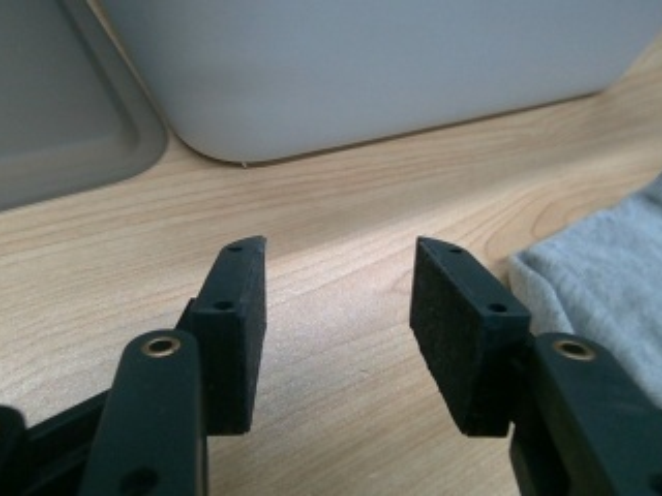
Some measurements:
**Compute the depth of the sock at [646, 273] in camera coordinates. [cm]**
18.8 cm

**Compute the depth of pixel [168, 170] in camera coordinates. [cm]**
16.4 cm

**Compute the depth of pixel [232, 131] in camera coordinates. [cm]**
15.9 cm

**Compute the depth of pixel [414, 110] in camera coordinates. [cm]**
20.2 cm

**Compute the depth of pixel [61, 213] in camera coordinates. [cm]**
14.0 cm

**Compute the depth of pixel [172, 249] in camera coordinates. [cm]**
14.3 cm

